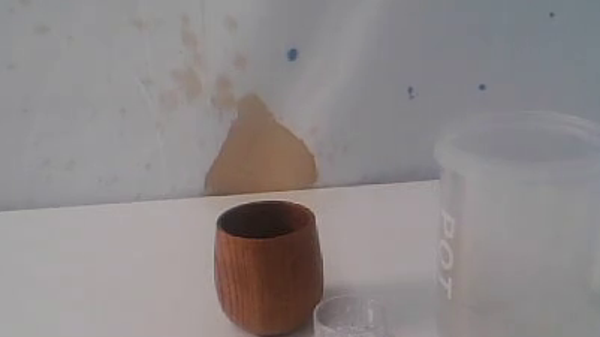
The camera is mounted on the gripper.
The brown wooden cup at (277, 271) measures 2.8 inches across.
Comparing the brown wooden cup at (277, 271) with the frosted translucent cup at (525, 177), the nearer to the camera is the frosted translucent cup.
